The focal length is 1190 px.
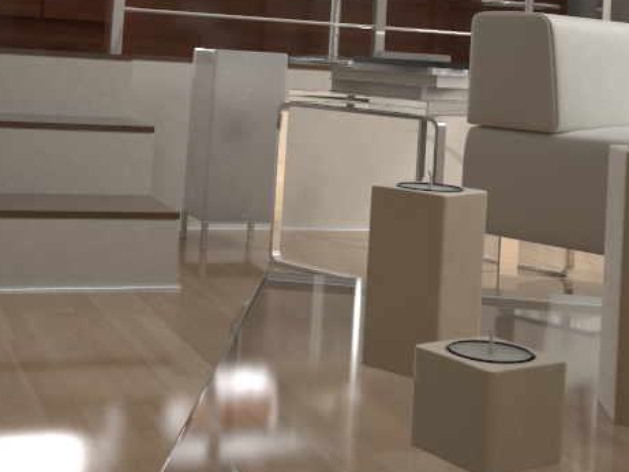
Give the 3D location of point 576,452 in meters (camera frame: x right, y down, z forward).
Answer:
(0.16, 0.13, 0.78)

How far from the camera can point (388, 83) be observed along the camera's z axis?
2607 millimetres

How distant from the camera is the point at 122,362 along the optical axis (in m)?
1.88

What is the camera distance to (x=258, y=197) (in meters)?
2.94

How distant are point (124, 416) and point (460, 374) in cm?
96

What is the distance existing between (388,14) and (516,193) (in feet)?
9.04

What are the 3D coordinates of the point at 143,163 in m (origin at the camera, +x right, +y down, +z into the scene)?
(-0.37, -0.16, 2.63)

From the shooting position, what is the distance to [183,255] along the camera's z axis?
2.81 m

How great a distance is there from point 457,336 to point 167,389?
2.94 feet

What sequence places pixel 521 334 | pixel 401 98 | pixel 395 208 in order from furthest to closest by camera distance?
pixel 401 98 → pixel 521 334 → pixel 395 208

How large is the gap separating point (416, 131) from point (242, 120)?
27.9 inches

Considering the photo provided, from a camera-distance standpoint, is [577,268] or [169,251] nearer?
[169,251]

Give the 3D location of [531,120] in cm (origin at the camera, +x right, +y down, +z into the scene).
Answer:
(37, -20, 205)

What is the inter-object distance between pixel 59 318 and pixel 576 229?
891 mm

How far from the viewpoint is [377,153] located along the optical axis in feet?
11.1

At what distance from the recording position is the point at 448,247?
2.97 feet

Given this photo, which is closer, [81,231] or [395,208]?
[395,208]

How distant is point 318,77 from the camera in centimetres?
328

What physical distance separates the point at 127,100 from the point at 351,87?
551 mm

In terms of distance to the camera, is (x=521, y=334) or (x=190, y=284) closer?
(x=521, y=334)

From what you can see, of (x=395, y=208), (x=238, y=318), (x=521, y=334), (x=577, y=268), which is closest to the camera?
(x=395, y=208)

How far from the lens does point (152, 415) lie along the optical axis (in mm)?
1637

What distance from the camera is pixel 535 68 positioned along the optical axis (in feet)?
6.67
